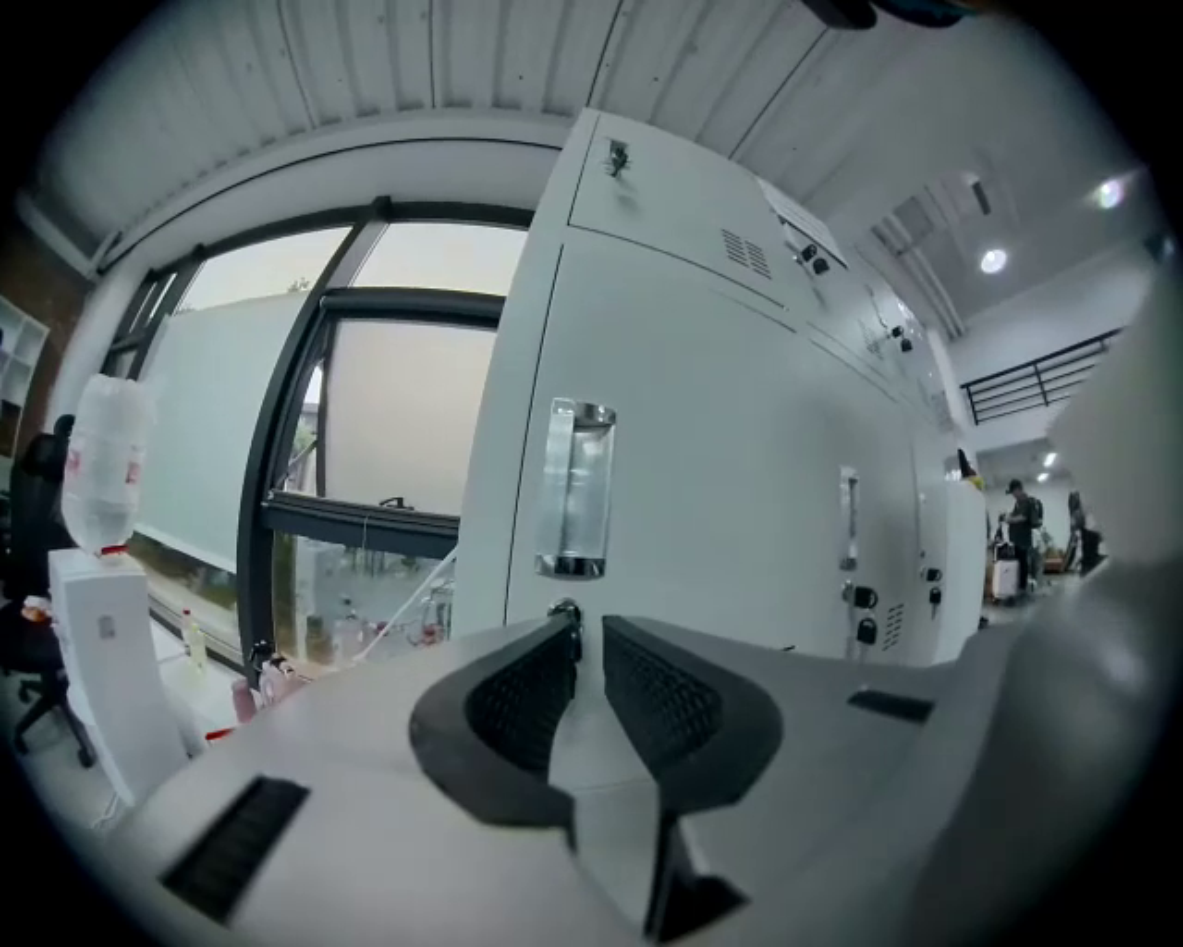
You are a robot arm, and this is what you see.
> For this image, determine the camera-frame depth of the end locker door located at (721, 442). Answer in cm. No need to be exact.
20 centimetres
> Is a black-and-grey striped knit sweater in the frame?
nope
